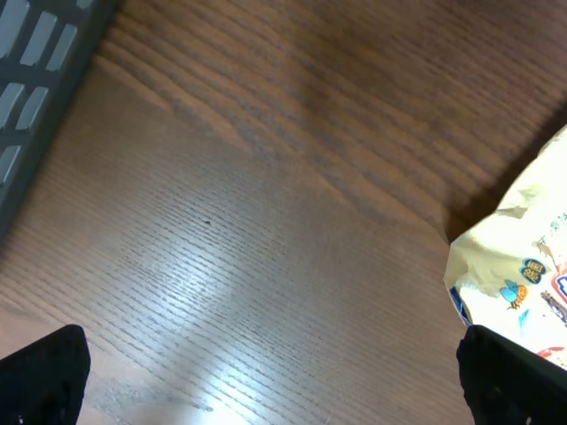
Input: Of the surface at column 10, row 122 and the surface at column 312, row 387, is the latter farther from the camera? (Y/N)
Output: Y
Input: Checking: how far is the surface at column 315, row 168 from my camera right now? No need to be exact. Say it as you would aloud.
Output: twenty-five centimetres
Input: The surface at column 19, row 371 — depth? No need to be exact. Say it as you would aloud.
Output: seven centimetres
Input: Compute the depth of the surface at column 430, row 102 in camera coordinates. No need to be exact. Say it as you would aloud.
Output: twenty-four centimetres
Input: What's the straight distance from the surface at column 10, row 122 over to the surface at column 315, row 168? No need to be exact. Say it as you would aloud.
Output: seventeen centimetres
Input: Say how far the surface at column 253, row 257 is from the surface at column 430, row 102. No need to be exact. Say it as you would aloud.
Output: fifteen centimetres
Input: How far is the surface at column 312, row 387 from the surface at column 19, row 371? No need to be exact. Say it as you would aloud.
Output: twenty-four centimetres
